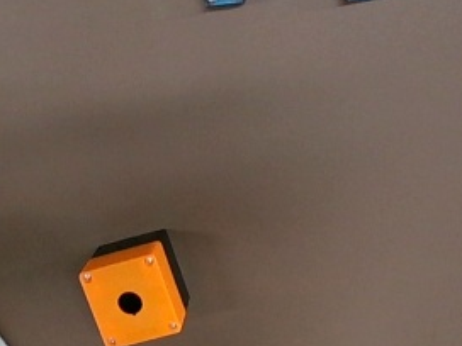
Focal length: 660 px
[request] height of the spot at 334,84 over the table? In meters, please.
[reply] 0.000 meters
